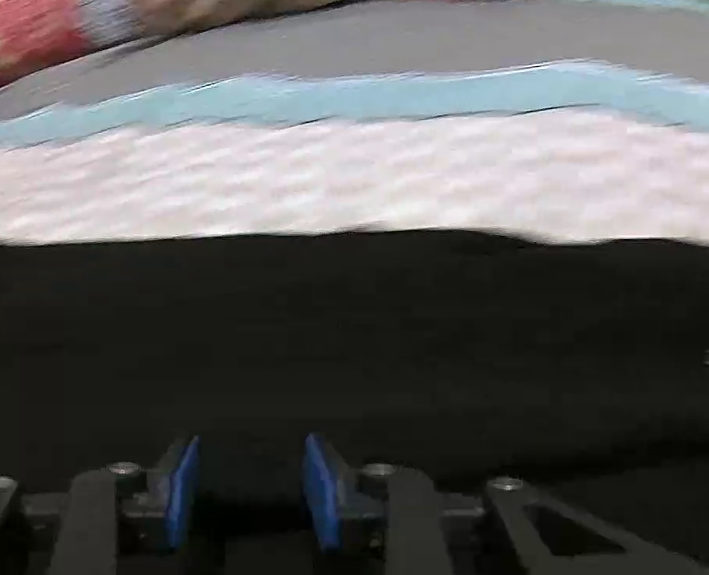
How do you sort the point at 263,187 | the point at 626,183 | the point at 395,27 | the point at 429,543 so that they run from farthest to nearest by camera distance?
the point at 395,27
the point at 263,187
the point at 626,183
the point at 429,543

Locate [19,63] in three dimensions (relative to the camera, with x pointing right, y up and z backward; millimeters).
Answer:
(-433, 308, -640)

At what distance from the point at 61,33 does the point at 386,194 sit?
1.803ft

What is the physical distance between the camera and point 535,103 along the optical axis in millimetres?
386

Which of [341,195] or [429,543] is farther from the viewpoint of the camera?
[341,195]

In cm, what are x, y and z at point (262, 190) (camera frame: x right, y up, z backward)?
(-5.7, 6.2, -36.5)

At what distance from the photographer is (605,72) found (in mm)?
414

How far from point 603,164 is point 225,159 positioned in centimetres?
25.7

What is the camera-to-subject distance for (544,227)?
0.941 feet

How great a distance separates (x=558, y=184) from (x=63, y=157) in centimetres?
40.0

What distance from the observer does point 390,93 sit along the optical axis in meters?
0.440

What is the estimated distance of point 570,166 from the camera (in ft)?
1.065

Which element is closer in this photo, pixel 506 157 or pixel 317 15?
pixel 506 157

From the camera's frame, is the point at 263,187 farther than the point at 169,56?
No

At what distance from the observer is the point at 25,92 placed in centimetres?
61.4

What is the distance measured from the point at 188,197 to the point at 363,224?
0.427 feet

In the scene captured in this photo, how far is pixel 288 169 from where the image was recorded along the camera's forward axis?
0.379 metres

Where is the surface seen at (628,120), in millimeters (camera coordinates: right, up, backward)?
(191, 114, -357)

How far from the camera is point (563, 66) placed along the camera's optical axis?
429mm

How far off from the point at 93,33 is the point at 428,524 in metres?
0.732

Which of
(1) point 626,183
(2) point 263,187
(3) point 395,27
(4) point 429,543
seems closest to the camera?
(4) point 429,543

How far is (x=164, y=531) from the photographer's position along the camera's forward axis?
0.267 feet

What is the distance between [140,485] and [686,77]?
18.92 inches
